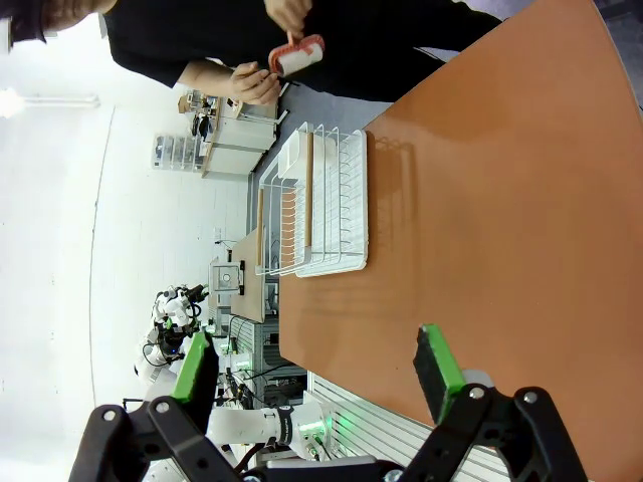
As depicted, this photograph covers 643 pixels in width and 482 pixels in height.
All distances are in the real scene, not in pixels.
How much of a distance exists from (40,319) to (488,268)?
6.28 m

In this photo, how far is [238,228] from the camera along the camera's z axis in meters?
6.06

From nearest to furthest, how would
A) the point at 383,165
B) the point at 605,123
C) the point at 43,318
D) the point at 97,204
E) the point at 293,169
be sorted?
the point at 605,123 → the point at 383,165 → the point at 293,169 → the point at 43,318 → the point at 97,204

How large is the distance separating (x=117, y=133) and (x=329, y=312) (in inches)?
246.58

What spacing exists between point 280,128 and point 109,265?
3.47 metres

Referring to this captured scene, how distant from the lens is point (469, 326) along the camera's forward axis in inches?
19.18

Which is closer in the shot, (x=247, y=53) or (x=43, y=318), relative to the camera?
(x=247, y=53)

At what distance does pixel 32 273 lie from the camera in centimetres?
453.8

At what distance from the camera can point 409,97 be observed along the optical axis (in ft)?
2.09

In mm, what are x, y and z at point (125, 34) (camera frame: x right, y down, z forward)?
(-504, -546, 721)

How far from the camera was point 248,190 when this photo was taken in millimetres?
6276

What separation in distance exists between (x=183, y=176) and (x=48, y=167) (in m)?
2.52

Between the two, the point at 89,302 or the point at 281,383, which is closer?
the point at 281,383

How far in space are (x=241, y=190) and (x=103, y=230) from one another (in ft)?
8.15

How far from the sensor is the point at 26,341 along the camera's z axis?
427.5cm

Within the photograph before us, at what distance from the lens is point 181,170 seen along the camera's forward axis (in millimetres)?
5867

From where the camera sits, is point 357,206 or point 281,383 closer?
point 357,206

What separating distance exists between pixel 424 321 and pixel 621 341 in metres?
0.34

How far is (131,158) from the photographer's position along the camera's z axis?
5572 millimetres

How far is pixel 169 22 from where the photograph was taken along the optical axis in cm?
70.9

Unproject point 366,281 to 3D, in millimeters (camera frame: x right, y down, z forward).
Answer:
(93, 72, 759)

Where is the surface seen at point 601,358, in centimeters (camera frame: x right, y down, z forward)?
(30.1, 12.0, 29.6)

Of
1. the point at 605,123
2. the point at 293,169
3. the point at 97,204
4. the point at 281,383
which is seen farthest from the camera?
the point at 97,204
